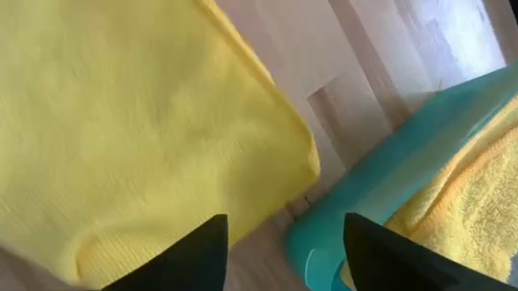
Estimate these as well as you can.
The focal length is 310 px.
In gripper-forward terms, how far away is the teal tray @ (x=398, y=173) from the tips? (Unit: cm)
4.7 centimetres
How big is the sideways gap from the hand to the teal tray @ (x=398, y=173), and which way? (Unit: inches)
right: 2.3 inches
